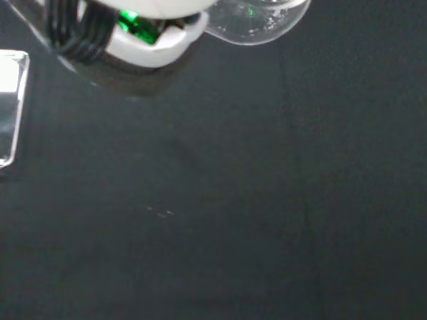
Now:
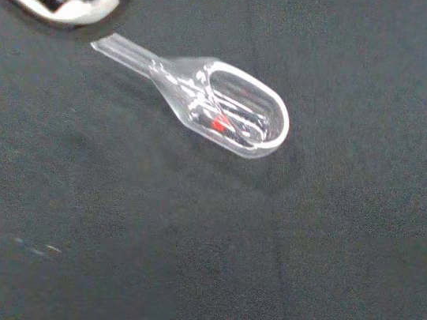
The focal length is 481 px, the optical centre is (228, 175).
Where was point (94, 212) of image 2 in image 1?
[192, 189]
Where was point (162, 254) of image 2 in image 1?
[236, 215]
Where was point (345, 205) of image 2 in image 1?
[353, 179]
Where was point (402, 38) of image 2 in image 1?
[395, 55]
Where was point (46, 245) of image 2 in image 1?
[166, 211]
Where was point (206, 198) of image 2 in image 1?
[261, 178]
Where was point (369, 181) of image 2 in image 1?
[370, 162]
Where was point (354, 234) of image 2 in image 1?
[360, 198]
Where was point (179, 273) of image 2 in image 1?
[248, 226]
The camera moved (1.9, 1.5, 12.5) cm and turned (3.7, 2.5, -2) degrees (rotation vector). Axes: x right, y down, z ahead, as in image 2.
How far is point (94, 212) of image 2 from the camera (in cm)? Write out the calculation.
Match in image 1: (192, 189)
Lens distortion: small
With the camera's turn undone = (192, 189) rotated by (-3.7, -2.5, 2) degrees = (170, 219)
Shift in x = 170 - 94 = 76 px
Pixels from centre = 170 - 228 = -58 px
Depth = (focal length · move right - pixels from centre · move ahead) / shift = (481 · 1.9 - (-58) · 12.5) / 76 = (913.9 - (-725)) / 76 = 1638.9 / 76 = 21.6 cm
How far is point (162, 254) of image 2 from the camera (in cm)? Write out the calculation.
Match in image 1: (236, 215)
Lens distortion: small
With the camera's turn undone = (236, 215) rotated by (-3.7, -2.5, 2) degrees = (213, 246)
Shift in x = 213 - 162 = 51 px
Pixels from centre = 213 - 228 = -15 px
Depth = (focal length · move right - pixels from centre · move ahead) / shift = (481 · 1.9 - (-15) · 12.5) / 51 = (913.9 - (-187.5)) / 51 = 1101.4 / 51 = 21.6 cm
